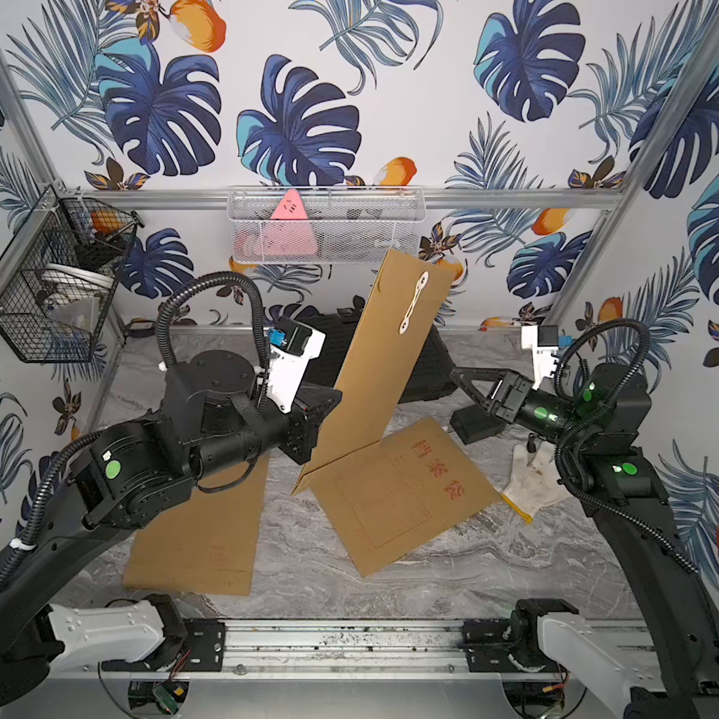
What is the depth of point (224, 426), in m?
0.389
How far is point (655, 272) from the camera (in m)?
0.875
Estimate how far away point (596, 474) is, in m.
0.515
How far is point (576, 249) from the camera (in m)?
1.077
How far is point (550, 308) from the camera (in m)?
1.213
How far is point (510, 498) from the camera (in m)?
0.924
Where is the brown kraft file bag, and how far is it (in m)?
(213, 551), 0.861 m
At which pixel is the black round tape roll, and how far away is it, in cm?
(138, 328), 123.1 cm
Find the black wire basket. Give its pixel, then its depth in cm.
(81, 247), 99.3 cm
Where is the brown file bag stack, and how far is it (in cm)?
(382, 500), 93.0 cm
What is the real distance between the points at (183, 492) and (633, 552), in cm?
46.7
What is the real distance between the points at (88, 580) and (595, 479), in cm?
85.0
